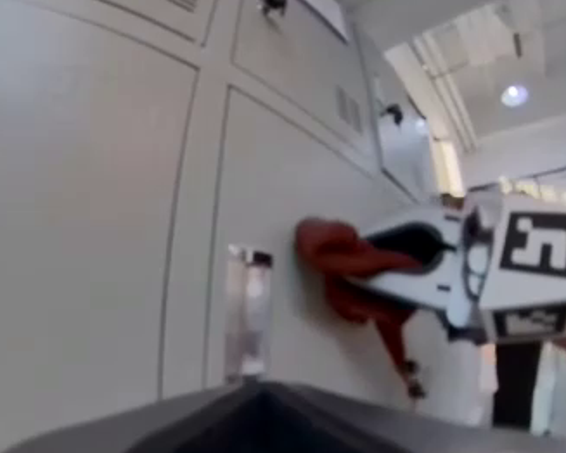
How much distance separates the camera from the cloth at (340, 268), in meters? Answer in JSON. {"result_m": 0.204}
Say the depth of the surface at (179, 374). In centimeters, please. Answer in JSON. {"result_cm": 14.0}
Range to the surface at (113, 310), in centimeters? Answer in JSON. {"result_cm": 12.3}
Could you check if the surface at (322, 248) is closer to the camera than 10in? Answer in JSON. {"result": true}
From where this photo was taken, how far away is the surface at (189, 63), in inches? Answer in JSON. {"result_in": 7.7}
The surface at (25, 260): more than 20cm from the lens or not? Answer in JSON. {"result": false}
